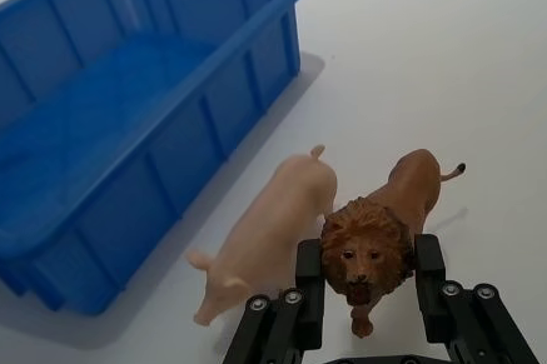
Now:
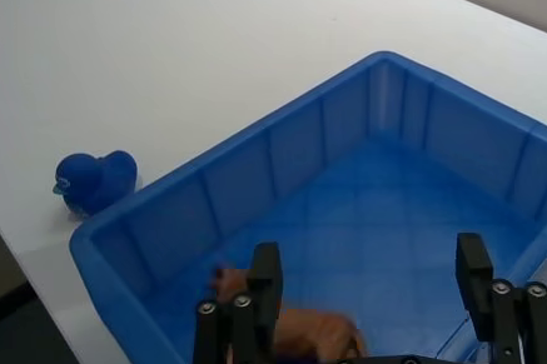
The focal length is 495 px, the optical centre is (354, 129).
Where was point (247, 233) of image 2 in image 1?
[7, 135]
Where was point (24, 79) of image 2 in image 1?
out of view
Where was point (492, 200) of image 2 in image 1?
hidden
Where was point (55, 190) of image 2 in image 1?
out of view
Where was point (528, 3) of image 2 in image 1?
out of view
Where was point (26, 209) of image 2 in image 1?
out of view
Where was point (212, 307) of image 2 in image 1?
on the gripper
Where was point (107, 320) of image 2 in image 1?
out of view
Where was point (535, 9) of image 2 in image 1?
out of view
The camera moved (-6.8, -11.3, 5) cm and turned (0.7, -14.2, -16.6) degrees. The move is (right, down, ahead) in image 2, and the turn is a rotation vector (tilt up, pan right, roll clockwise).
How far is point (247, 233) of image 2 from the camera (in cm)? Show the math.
In image 1: (7, 135)
Lens distortion: small
Corrected for the turn = (7, 135) rotated by (-0.7, 14.2, 16.6) degrees = (174, 69)
Shift in y = 69 − 233 = -164 px
Pixels from centre = 69 − 129 = -60 px
Depth = (focal length × move down − pixels from centre × move ahead) / shift = (495 × (-11.3) − (-60) × 5) / (-164) = (-5593.5 − (-300)) / (-164) = -5293.5 / (-164) = 32.3 cm
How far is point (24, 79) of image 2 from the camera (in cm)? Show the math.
In image 1: out of view, so can't triangulate
Estimated depth ≈ 45.6 cm
